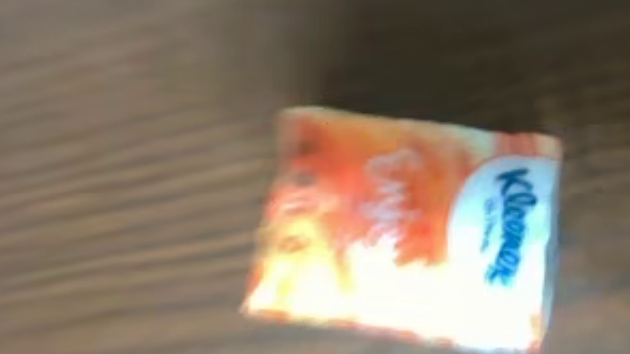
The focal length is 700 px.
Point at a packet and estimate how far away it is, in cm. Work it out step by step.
Location: (408, 228)
Edge pixels: (267, 209), (554, 249)
Apparent size = √((554 - 267)² + (249 - 209)²) = 290 px
True size ≈ 6.8 cm
Distance from the camera = focal length · true size / apparent size = 700 · 6.8 / 290 = 16.4 cm
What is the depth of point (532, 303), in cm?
15.8
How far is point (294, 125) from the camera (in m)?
0.171
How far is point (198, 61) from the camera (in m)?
0.204
